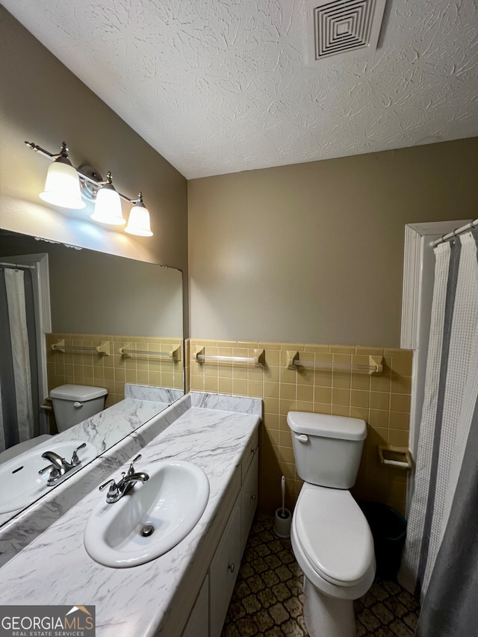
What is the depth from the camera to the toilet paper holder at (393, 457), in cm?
146.8
